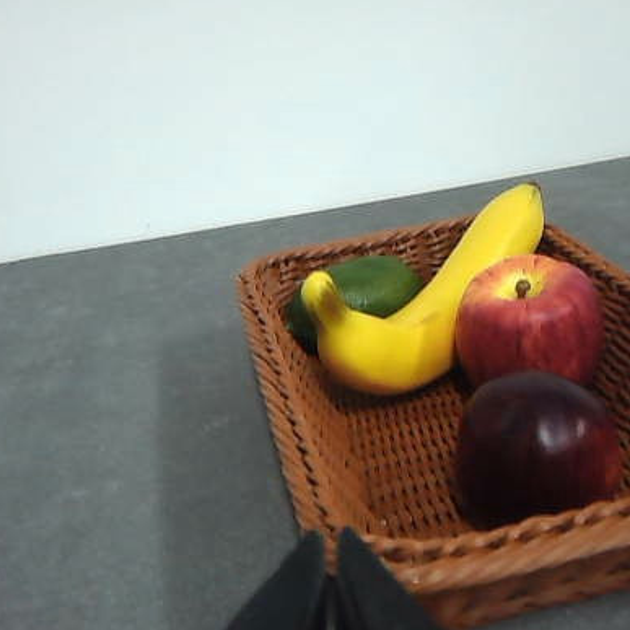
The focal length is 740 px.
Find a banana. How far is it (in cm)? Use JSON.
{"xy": [393, 355], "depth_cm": 35.9}
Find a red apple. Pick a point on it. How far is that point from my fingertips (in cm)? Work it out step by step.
Where the fingertips would meet: at (337, 551), depth ~ 12.3 cm
Red apple: at (531, 308), depth ~ 33.3 cm
Ahead = object depth - fingertip depth = 33.3 - 12.3 = 21.0 cm
Right of the fingertips ~ 8.9 cm
Down from the fingertips ~ -5.9 cm
Distance = sqrt(ahead**2 + right**2 + down**2) = sqrt(21.0**2 + 8.9**2 + (-5.9)**2) = 23.6 cm
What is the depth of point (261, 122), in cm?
69.2
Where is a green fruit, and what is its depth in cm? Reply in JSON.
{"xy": [378, 284], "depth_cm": 41.7}
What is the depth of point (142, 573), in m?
0.315
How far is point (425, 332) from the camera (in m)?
0.374
